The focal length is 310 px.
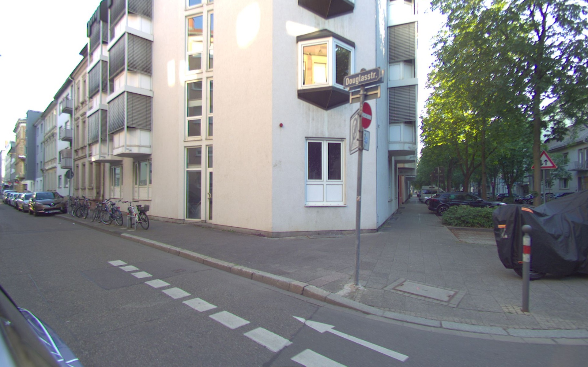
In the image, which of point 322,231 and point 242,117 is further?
point 242,117

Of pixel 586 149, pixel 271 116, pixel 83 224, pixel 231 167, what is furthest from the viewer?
pixel 586 149

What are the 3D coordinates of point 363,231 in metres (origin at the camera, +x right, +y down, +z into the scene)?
(2.36, 1.51, 9.75)

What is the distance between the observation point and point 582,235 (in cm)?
496

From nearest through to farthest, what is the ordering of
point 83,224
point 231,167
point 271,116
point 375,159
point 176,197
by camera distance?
point 271,116 → point 375,159 → point 231,167 → point 176,197 → point 83,224

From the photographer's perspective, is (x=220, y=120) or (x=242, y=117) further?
(x=220, y=120)

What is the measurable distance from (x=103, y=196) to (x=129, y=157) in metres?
6.90

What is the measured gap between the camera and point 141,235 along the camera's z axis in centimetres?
1049

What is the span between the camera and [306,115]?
31.2 ft

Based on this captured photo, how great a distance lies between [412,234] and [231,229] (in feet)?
19.7

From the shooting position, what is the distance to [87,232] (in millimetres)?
12153

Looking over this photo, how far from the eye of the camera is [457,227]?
39.5ft

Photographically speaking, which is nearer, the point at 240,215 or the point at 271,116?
the point at 271,116

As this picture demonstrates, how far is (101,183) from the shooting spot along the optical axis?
21.9 metres

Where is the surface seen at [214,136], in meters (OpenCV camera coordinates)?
(-3.20, -1.89, 13.00)

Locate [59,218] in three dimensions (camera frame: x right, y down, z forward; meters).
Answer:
(-14.36, 2.20, 19.05)

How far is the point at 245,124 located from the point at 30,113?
55.1 m

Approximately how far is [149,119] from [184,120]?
10.8ft

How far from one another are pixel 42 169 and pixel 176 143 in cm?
4419

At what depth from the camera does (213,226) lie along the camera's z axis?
447 inches

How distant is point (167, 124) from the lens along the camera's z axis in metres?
14.5

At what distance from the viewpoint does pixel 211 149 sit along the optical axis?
1347 cm

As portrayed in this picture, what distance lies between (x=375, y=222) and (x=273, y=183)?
3.54 m
